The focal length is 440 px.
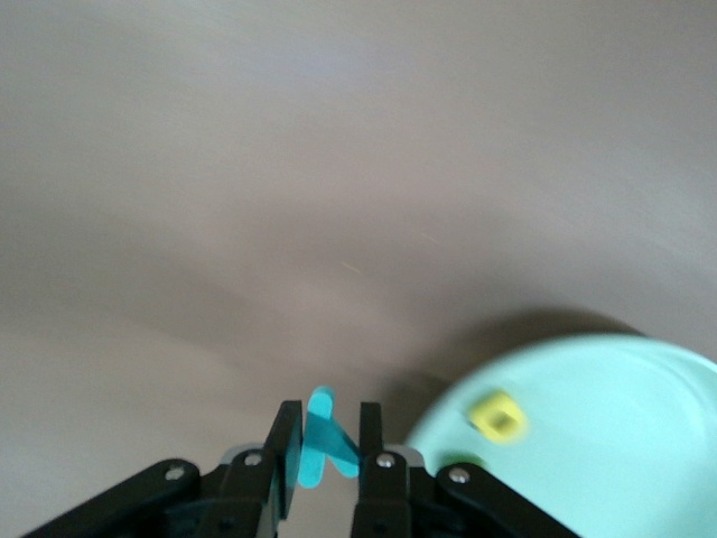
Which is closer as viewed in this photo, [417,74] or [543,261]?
[417,74]

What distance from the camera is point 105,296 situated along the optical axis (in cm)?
21.2

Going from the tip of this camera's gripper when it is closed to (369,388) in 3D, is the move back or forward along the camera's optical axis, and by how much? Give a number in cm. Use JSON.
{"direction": "forward", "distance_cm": 6.6}

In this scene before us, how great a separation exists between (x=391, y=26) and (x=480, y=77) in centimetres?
4.3

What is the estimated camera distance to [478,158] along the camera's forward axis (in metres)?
0.195

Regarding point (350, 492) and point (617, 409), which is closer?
point (617, 409)

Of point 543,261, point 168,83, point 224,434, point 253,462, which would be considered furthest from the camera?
point 224,434

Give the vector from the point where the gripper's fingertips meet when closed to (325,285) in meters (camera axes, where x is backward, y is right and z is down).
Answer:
(-0.049, -0.007, -0.053)

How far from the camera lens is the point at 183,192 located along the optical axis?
19.7cm

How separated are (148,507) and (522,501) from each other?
8.6 centimetres

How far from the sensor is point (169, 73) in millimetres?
182

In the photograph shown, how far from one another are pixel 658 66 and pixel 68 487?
36.9 cm

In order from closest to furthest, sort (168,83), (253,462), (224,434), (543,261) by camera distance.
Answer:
1. (253,462)
2. (168,83)
3. (543,261)
4. (224,434)

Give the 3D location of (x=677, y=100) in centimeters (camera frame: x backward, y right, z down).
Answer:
(-19.0, 14.0, -7.5)

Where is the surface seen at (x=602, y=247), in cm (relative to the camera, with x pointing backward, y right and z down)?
(-20.9, 11.7, -1.1)

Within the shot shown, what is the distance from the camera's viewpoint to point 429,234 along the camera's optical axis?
0.206 metres

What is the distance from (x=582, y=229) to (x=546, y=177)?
0.104 ft

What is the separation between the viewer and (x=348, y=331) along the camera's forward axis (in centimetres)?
22.0

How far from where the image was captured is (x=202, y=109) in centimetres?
18.7

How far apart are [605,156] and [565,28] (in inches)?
2.29

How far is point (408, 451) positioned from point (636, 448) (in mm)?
161

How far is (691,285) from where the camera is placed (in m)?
0.216

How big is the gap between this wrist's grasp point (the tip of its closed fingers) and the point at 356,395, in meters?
0.068

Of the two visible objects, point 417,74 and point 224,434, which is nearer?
point 417,74

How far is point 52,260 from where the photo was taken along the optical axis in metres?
0.205

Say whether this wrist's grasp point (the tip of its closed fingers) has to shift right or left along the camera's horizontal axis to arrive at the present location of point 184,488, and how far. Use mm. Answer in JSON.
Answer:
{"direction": "left", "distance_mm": 33}

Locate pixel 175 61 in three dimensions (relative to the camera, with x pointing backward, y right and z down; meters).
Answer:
(-0.180, -0.078, -0.088)
